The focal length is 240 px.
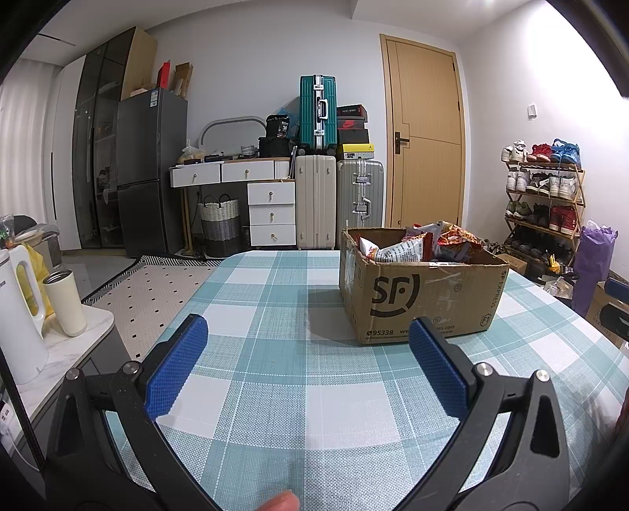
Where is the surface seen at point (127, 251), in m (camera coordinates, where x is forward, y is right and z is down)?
(1.995, -1.862, 0.021)

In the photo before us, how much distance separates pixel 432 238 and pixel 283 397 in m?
0.306

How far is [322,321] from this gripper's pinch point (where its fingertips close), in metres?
0.272

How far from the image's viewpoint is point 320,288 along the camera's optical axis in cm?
50.1

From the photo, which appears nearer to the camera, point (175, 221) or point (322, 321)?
point (322, 321)

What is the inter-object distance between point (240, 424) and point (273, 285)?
0.339 meters

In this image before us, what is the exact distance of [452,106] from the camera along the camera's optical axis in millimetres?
2411

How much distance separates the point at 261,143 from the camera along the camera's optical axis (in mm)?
1966

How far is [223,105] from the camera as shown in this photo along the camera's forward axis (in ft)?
6.639

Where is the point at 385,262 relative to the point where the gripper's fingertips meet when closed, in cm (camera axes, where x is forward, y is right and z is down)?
(14.2, 9.1, -2.0)

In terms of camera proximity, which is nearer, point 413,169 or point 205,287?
point 205,287

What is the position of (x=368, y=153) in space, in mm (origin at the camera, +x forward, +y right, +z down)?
(2093, 567, -900)

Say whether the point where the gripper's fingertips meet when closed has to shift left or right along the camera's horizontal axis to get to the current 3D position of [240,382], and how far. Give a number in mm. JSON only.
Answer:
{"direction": "left", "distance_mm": 82}

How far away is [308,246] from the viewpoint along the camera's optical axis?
2.249 m

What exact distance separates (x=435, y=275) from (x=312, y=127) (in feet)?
6.772

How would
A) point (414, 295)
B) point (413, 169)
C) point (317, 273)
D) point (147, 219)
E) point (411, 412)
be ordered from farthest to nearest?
point (413, 169), point (147, 219), point (317, 273), point (414, 295), point (411, 412)

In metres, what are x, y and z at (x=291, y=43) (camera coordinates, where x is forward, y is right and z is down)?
(1.870, -0.170, -2.180)

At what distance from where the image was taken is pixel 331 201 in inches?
84.15

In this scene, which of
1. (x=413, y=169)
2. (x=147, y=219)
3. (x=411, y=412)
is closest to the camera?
(x=411, y=412)

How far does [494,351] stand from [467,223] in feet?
11.617

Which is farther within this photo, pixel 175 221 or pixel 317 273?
pixel 175 221

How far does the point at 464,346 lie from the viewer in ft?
0.945

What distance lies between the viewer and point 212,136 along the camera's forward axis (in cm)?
207.7

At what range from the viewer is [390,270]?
27.2cm

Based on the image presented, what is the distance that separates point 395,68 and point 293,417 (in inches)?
130.90

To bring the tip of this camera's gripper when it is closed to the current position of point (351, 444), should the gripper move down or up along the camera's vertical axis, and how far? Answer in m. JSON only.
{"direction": "down", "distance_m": 0.154}

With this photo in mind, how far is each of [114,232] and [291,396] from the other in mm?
2657
